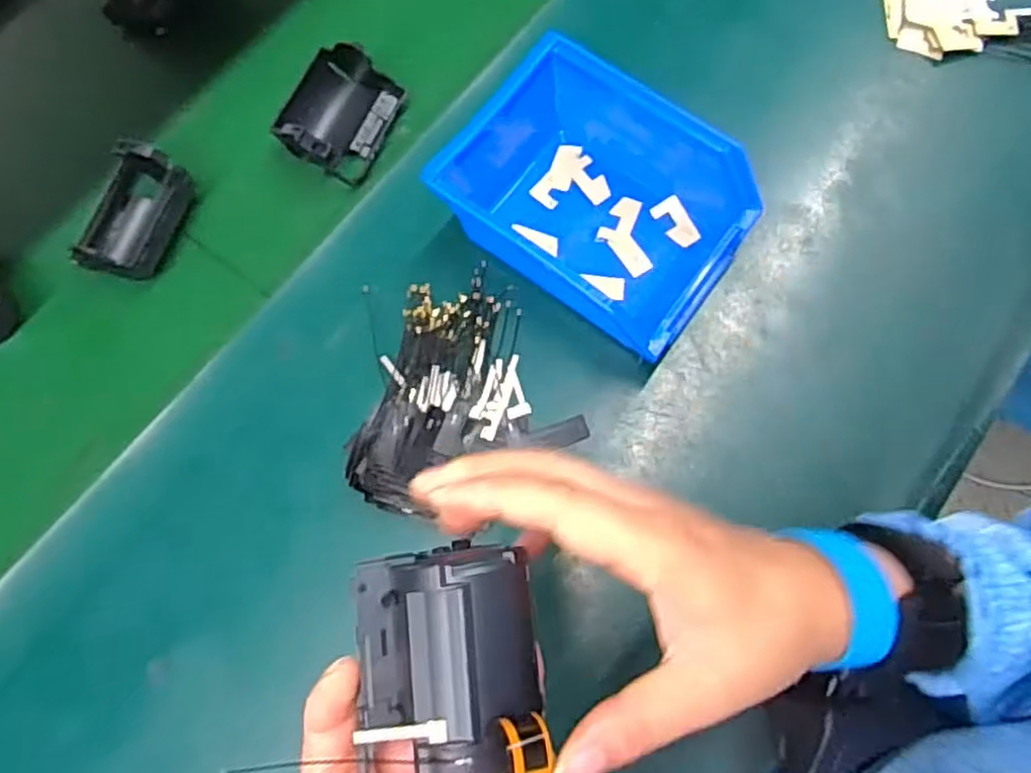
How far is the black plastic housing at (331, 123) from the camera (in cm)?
43.5
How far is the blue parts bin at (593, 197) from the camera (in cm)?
38.3
